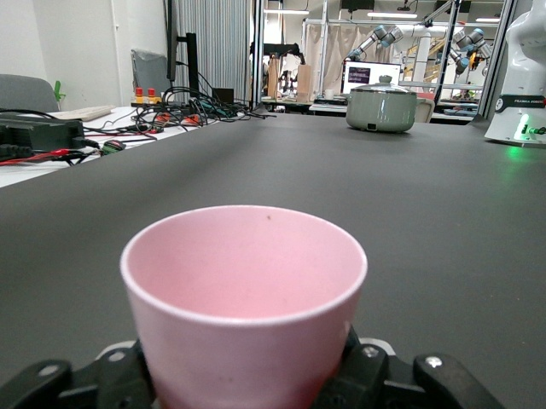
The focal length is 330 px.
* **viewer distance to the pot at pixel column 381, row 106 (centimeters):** 112
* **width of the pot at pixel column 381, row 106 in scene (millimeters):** 232
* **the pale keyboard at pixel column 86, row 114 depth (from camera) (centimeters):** 111
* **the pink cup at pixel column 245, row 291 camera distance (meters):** 0.14
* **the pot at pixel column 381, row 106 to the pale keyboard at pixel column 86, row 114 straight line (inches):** 39
